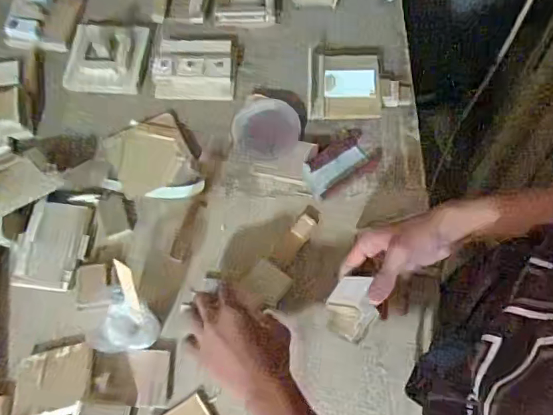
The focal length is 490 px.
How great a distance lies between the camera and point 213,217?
68.0 cm

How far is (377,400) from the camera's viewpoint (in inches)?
23.38

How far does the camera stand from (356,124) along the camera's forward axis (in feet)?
2.363

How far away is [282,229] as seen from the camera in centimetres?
67.4

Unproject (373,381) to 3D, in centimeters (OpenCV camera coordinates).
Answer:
(12.0, 21.5, 60.3)

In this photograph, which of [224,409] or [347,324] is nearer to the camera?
[347,324]

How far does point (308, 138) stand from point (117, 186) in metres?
0.286

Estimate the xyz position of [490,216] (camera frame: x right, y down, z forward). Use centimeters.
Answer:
(21.1, 0.9, 48.2)

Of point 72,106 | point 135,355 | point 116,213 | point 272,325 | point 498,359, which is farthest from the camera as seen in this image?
point 72,106

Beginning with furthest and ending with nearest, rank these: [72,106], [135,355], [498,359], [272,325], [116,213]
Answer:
[72,106]
[116,213]
[135,355]
[272,325]
[498,359]

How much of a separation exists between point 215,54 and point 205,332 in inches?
17.69

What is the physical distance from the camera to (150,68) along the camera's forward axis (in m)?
0.766

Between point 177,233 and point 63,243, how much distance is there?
15.2 cm

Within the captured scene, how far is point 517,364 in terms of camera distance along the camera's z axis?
27.7cm

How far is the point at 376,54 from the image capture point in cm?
78.4

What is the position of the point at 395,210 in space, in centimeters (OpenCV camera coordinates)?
(16.5, 0.4, 68.0)

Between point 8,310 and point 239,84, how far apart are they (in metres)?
0.449

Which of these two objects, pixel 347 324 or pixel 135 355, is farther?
pixel 135 355

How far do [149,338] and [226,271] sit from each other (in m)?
0.127

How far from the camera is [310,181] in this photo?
2.220 ft

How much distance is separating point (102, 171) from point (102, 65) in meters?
0.168

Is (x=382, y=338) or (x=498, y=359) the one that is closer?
(x=498, y=359)

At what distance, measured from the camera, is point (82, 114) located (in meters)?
0.759
